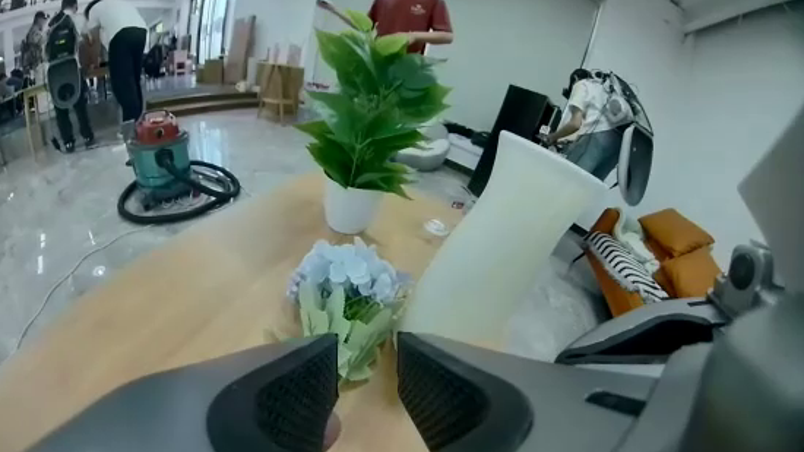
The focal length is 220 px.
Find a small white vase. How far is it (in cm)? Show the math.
Position in the image: (350, 209)
Endpoints: (324, 202), (375, 216)
Size in the image = √((375 − 324)² + (216 − 202)²) = 53 px
True size ≈ 8.7 cm
Distance = focal length × true size ÷ size in the image = 220 × 8.7 ÷ 53 = 36.1 cm
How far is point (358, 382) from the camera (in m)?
0.20
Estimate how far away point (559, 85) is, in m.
1.76
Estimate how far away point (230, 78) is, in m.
3.33
